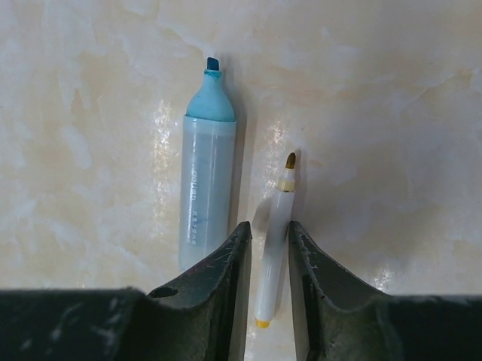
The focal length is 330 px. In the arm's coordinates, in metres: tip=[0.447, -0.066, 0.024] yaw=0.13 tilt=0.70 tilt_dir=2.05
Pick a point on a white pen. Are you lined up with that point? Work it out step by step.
White pen: at (285, 191)
Spot straight below the gripper: (270, 227)
Gap right in the image ≈ 0.006 m
Gap up in the image ≈ 0.018 m
Image right, in the arm's axes = (cos(yaw), sin(yaw)) = (cos(0.13), sin(0.13)) = (0.992, 0.130)
Image up, in the arm's axes = (-sin(yaw), cos(yaw)) = (-0.130, 0.992)
Move = gap right · image right + gap up · image up = 0.006 · (0.992, 0.130) + 0.018 · (-0.130, 0.992) = (0.004, 0.019) m
Target = tip + move = (0.447, -0.066) + (0.004, 0.019) = (0.451, -0.047) m
Length of the move = √(0.004² + 0.019²) = 0.019 m
Lined up (within 0.02 m)? 0.019 < 0.02, so yes
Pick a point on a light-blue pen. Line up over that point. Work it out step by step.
Light-blue pen: at (209, 118)
Spot straight below the gripper: (270, 227)
Gap right in the image ≈ -0.025 m
Gap up in the image ≈ 0.049 m
Image right, in the arm's axes = (cos(yaw), sin(yaw)) = (cos(0.13), sin(0.13)) = (0.992, 0.130)
Image up, in the arm's axes = (-sin(yaw), cos(yaw)) = (-0.130, 0.992)
Move = gap right · image right + gap up · image up = -0.025 · (0.992, 0.130) + 0.049 · (-0.130, 0.992) = (-0.031, 0.045) m
Target = tip + move = (0.447, -0.066) + (-0.031, 0.045) = (0.416, -0.021) m
Length of the move = √((-0.031)² + 0.045²) = 0.055 m
Already lined up (within 0.02 m)? 0.055 ≥ 0.02, so no
